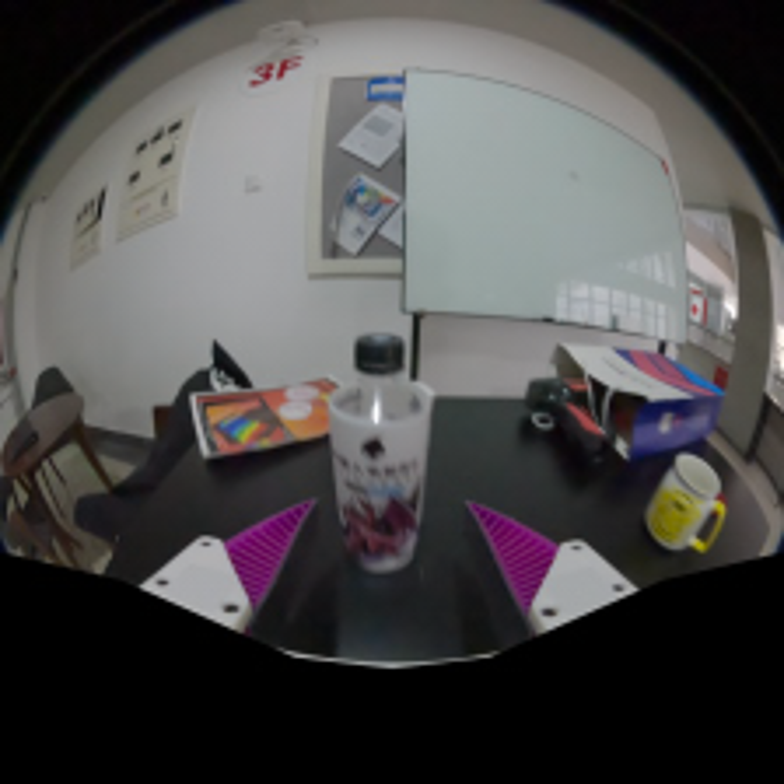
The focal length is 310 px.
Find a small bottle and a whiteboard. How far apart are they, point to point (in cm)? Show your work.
Small bottle: pixel (379, 425), depth ≈ 17.1 cm
Whiteboard: pixel (519, 201), depth ≈ 69.3 cm
Difference across the image ≈ 67.1 cm
Depth difference = 69.3 - 17.1 = 52.2 cm
Distance = √(difference across the image² + depth difference²) = √(67.1² + 52.2²) = 85.0 cm
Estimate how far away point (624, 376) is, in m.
0.463
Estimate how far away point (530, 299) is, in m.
0.776
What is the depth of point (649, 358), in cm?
55.2
